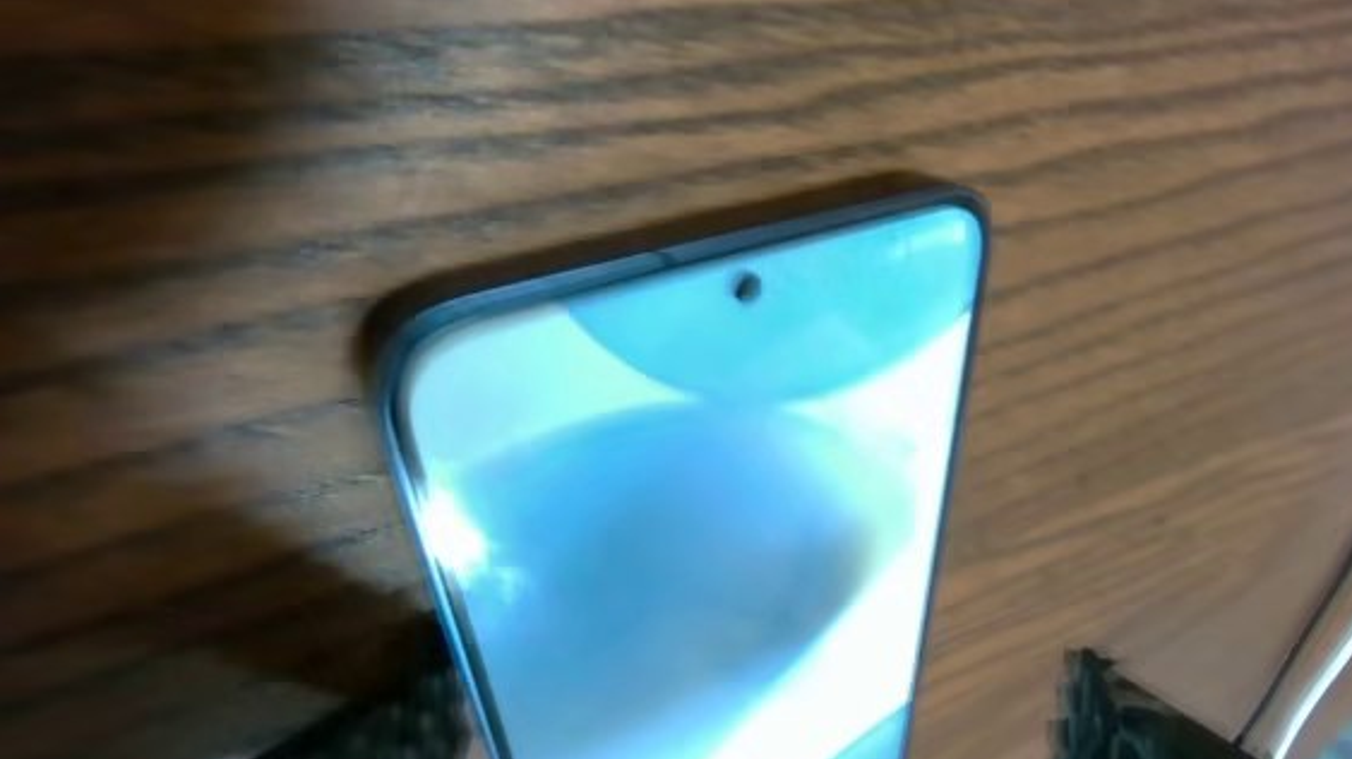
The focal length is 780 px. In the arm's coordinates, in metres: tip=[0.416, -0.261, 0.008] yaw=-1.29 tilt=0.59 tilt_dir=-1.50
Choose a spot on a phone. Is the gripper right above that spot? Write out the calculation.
Phone: pixel (668, 409)
Going straight down, the gripper lands at: (697, 624)
Gap right in the image ~ -0.003 m
Gap up in the image ~ 0.034 m
Image right, in the arm's axes = (cos(yaw), sin(yaw)) = (cos(-1.29), sin(-1.29)) = (0.277, -0.961)
Image up, in the arm's axes = (-sin(yaw), cos(yaw)) = (0.961, 0.277)
Move = gap right * image right + gap up * image up = -0.003 * (0.277, -0.961) + 0.034 * (0.961, 0.277) = (0.032, 0.012) m
New position = tip + move = (0.416, -0.261) + (0.032, 0.012) = (0.448, -0.249) m
Distance to move = sqrt(0.032**2 + 0.012**2) = 0.034 m
Lined up (within 0.02 m)? 0.034 >= 0.02, so no
